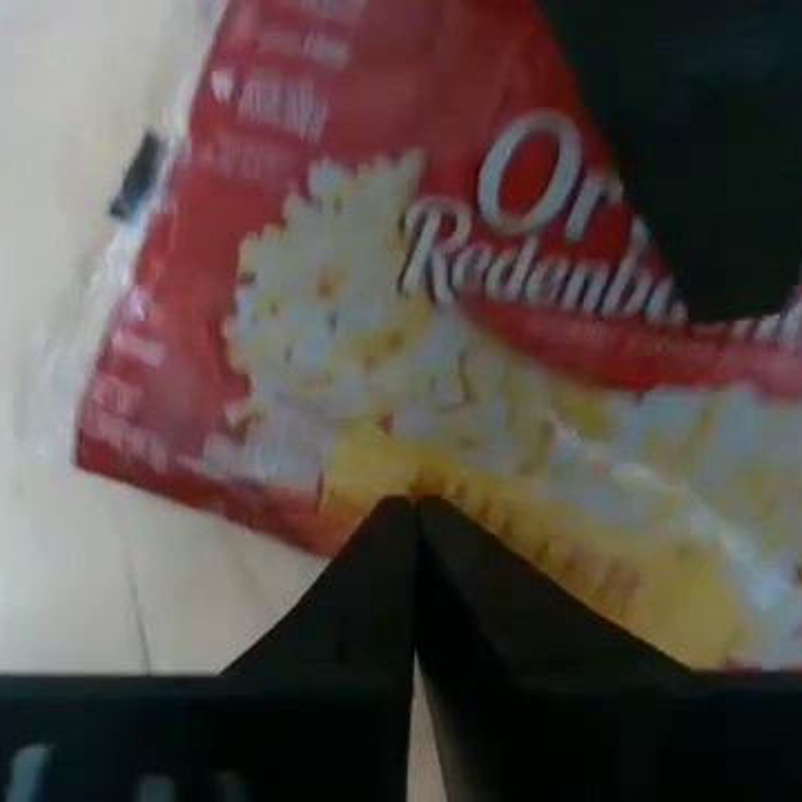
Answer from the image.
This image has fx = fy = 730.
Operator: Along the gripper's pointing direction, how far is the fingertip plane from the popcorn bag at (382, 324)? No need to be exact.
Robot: 0.01 meters
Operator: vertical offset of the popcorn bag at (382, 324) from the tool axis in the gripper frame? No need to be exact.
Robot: Up by 0.03 meters
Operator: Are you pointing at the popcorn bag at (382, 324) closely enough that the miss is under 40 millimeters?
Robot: Yes
